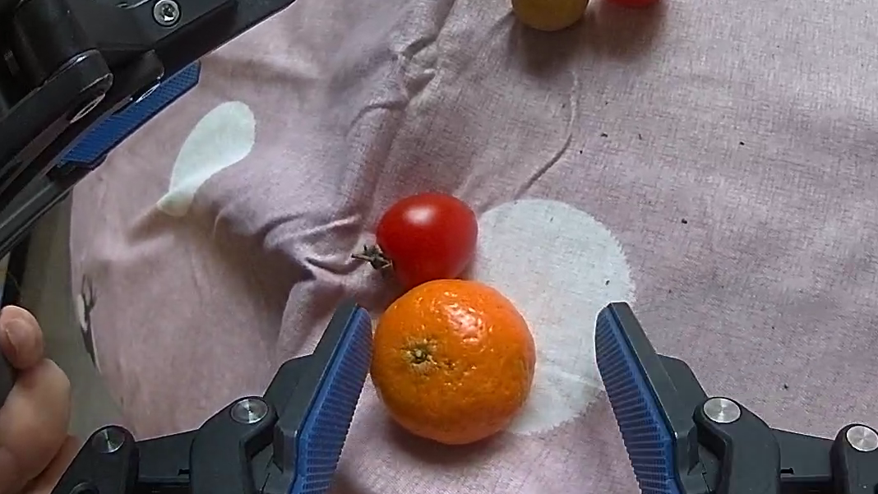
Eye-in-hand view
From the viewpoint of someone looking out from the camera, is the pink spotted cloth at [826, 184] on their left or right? Right
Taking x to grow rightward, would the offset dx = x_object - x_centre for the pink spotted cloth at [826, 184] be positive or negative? Positive
